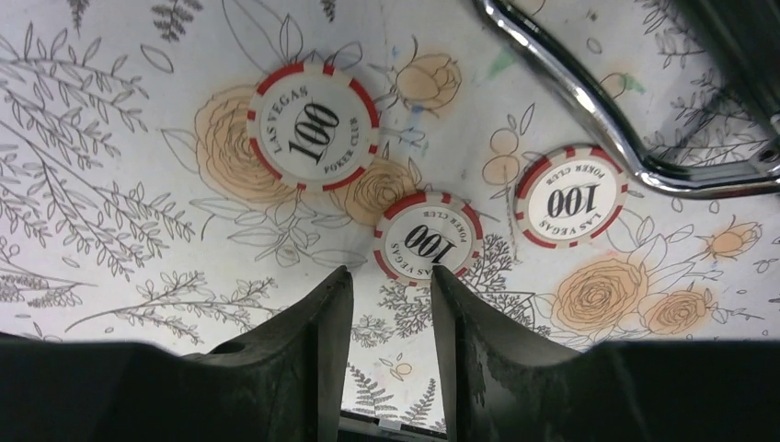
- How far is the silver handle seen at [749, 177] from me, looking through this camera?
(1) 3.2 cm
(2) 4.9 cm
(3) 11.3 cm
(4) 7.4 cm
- (3)
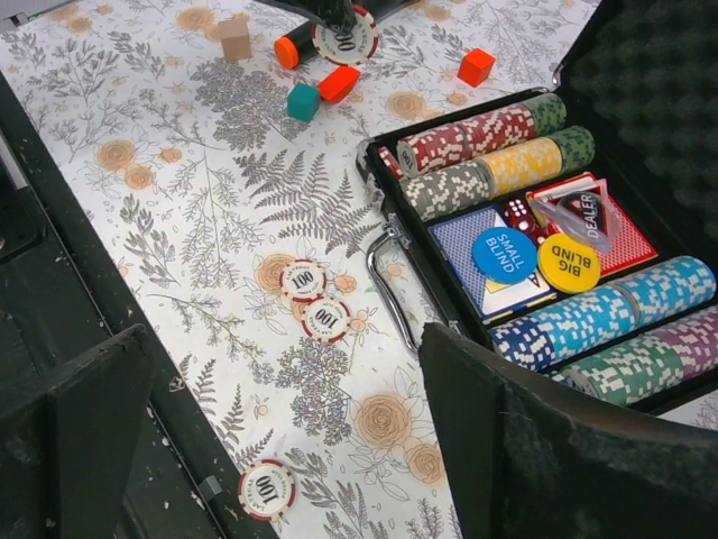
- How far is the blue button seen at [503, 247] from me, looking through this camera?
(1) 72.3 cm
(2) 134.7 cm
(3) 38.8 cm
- (3)
